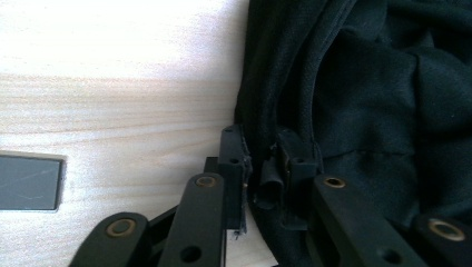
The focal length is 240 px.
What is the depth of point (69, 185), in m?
0.10
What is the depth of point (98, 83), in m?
0.10
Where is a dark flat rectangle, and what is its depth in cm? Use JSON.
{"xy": [31, 183], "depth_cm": 9.6}
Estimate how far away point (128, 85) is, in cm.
10.5
